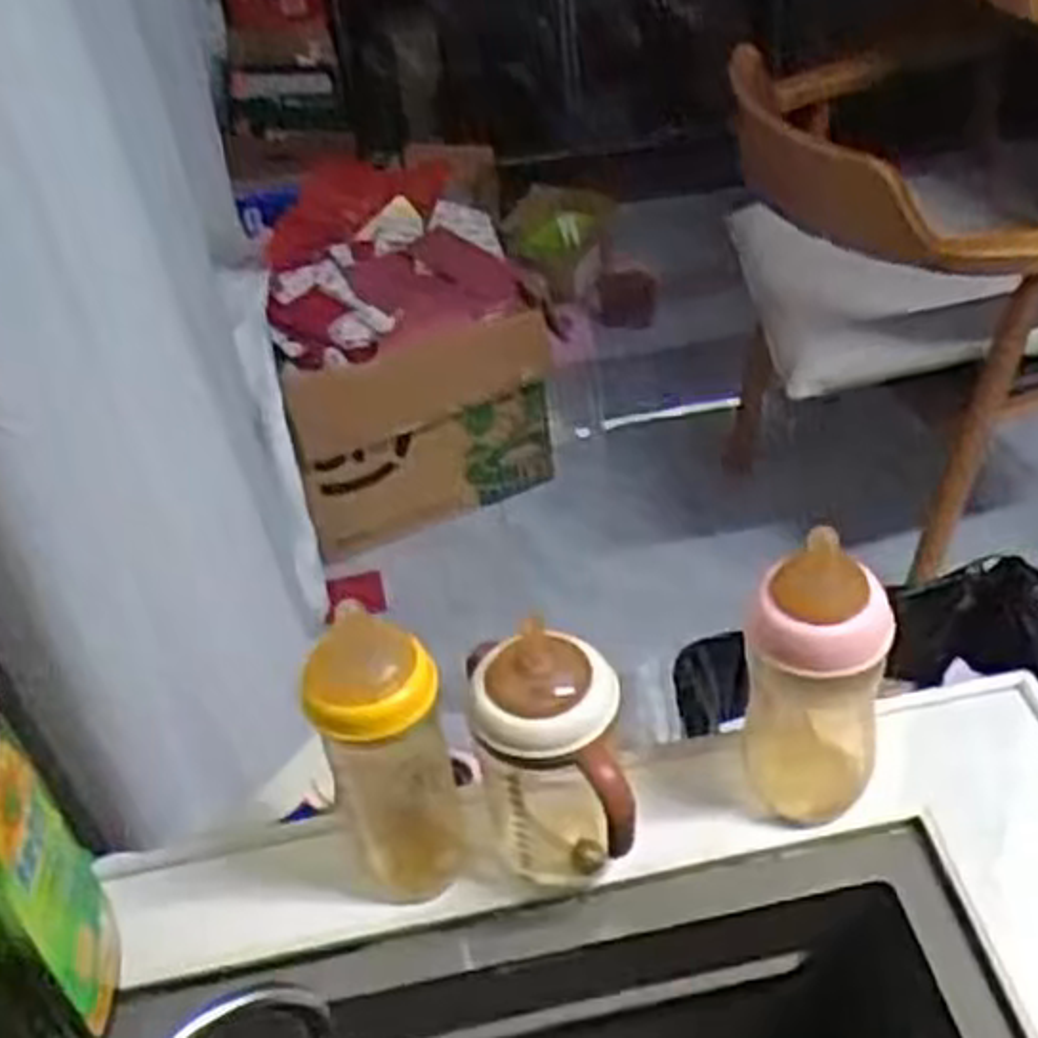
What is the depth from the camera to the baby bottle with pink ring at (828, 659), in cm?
64.9
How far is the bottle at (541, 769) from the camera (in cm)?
63.3
